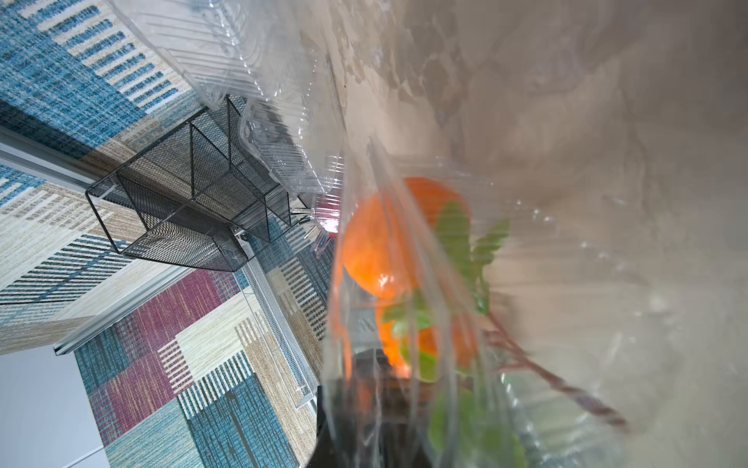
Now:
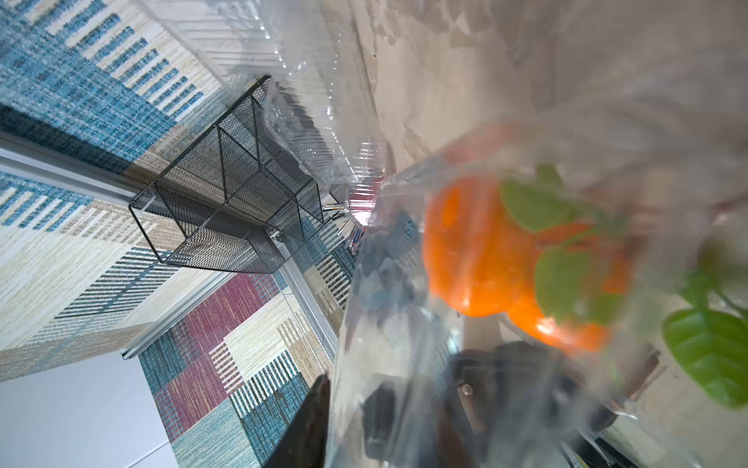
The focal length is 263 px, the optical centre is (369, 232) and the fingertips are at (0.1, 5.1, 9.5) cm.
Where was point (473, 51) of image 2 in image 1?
[413, 108]
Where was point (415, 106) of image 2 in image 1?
[376, 134]
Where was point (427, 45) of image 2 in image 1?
[384, 92]
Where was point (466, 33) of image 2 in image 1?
[409, 94]
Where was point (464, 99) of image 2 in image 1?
[410, 140]
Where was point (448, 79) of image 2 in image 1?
[397, 123]
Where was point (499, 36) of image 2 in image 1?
[429, 103]
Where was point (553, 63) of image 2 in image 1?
[462, 132]
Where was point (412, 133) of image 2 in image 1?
[374, 155]
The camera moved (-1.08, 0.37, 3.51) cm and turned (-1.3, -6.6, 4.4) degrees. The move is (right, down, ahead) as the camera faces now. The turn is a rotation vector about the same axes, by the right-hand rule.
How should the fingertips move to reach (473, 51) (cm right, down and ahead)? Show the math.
Same point in image 1: (413, 108)
Lens distortion: small
Corrected for the turn = (413, 108) rotated by (1.3, 6.6, -4.4) degrees = (435, 93)
Shift in y = 93 - 51 = 42 px
Pixels from centre = 93 - 232 = -139 px
Depth = (focal length * move down - pixels from centre * move ahead) / shift = (263 * 0.37 - (-139) * 3.51) / 42 = (97.31 - (-487.89)) / 42 = 585.2 / 42 = 13.9 cm
Right of the camera ~ 5.5 cm
Down from the camera ~ -8.9 cm
Offset = (right, down, depth) - fingertips = (5.5, -8.9, 13.9) - (0.1, 5.1, 9.5) = (5.4, -14.0, 4.4) cm
Would closing now pinch that exact spot? no
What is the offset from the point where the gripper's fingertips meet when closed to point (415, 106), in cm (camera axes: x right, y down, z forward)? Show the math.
Same point in image 1: (376, 134)
Lens distortion: small
Corrected for the turn = (376, 134) rotated by (1.3, 6.6, -4.4) degrees = (399, 125)
Shift in y = 125 - 106 = 19 px
Pixels from centre = 125 - 232 = -107 px
Depth = (focal length * move down - pixels from centre * move ahead) / shift = (263 * 0.37 - (-107) * 3.51) / 19 = (97.31 - (-375.57)) / 19 = 472.88 / 19 = 24.9 cm
Right of the camera ~ 4.4 cm
Down from the camera ~ -11.1 cm
Offset = (right, down, depth) - fingertips = (4.4, -11.1, 24.9) - (0.1, 5.1, 9.5) = (4.3, -16.2, 15.4) cm
Would closing now pinch that exact spot? no
